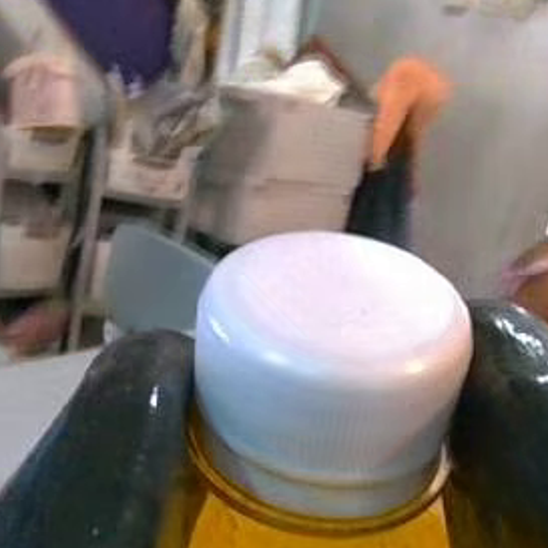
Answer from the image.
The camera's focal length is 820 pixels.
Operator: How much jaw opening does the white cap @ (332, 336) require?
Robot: 26 mm.
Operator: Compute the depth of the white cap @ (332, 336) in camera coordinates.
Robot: 78 mm.
